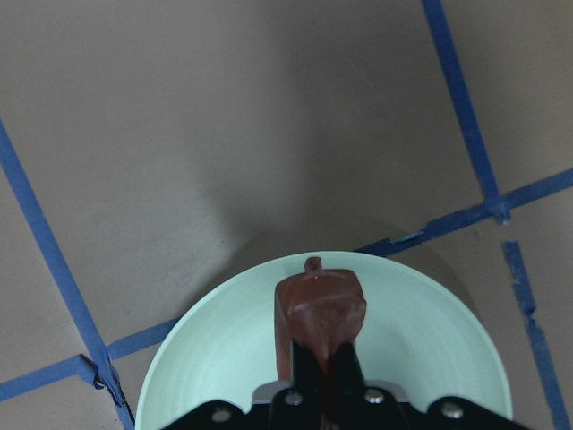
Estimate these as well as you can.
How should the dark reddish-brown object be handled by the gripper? It should be held gently but securely to avoid crushing or dropping it.
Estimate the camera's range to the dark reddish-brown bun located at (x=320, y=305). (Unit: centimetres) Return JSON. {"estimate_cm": 14.3}
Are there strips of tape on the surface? Yes, there are strips of tape on the surface.
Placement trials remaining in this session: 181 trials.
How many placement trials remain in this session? 181 trials
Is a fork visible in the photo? No, it is not.
